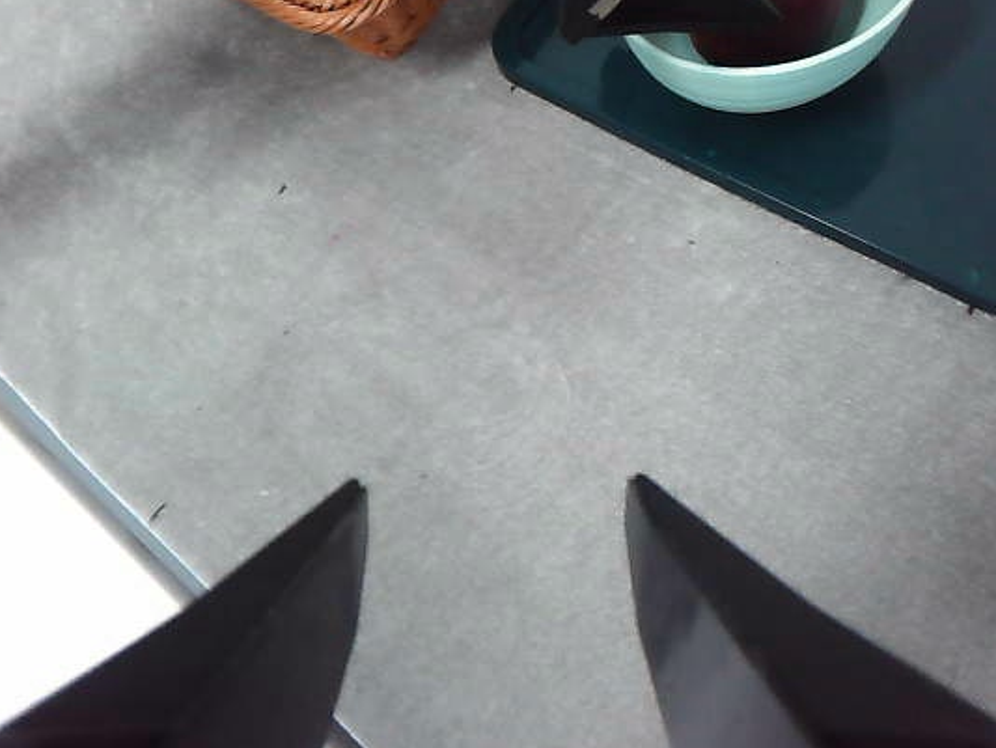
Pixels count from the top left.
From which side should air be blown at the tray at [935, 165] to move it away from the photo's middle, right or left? Left.
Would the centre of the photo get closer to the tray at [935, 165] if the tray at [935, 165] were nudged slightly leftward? Yes.
